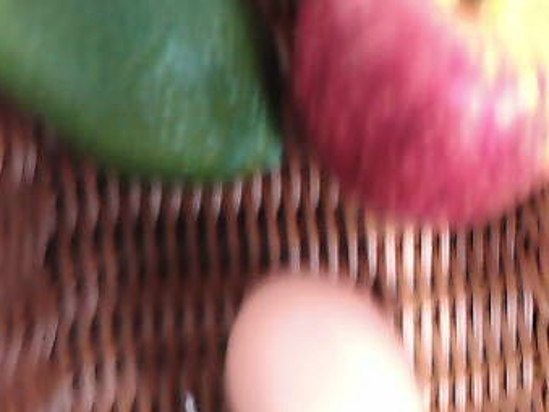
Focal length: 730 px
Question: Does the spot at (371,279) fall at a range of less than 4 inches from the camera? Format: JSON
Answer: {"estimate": false}

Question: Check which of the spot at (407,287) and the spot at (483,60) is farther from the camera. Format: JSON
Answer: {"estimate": "spot at (407,287)"}

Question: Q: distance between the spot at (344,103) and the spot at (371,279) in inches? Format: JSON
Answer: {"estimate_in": 2.7}

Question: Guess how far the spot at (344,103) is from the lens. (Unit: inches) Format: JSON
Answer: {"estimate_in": 5.9}

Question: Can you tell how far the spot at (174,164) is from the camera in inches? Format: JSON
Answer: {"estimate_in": 6.6}

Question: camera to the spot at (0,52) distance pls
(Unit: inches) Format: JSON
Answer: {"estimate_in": 6.1}

